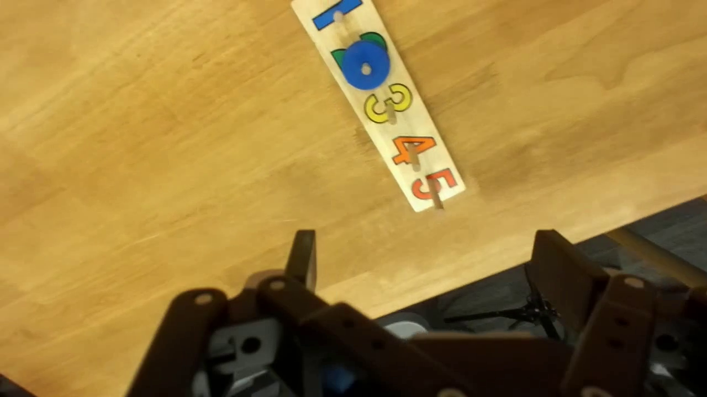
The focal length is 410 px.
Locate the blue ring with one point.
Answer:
(353, 61)

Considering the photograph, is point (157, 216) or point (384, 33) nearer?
point (384, 33)

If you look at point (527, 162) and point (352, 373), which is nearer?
point (352, 373)

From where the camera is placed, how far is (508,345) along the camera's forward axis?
9.4 centimetres

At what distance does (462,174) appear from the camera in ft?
1.274

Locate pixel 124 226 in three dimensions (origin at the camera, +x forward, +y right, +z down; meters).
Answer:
(0.417, -0.237, 0.027)

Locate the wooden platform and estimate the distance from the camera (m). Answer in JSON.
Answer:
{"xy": [408, 129], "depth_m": 0.353}

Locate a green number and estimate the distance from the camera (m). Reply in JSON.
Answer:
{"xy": [375, 38], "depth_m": 0.313}

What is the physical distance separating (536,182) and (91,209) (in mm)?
441

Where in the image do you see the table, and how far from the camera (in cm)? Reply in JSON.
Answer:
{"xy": [165, 138], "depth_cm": 36.7}

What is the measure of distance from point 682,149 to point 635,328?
0.382 metres

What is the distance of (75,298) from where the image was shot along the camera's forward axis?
1.541 feet

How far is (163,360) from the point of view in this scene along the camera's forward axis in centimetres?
8.5

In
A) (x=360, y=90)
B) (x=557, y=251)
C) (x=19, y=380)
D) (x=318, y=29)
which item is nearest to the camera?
(x=557, y=251)

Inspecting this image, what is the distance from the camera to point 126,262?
443 millimetres

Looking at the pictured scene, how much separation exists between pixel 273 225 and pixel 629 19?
1.173 ft

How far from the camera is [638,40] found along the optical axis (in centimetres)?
32.6

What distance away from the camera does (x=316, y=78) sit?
34.0cm

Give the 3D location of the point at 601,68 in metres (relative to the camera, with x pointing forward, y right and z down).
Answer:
(0.338, 0.205, -0.111)

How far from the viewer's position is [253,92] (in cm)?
34.6

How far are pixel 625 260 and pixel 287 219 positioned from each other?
1350 millimetres
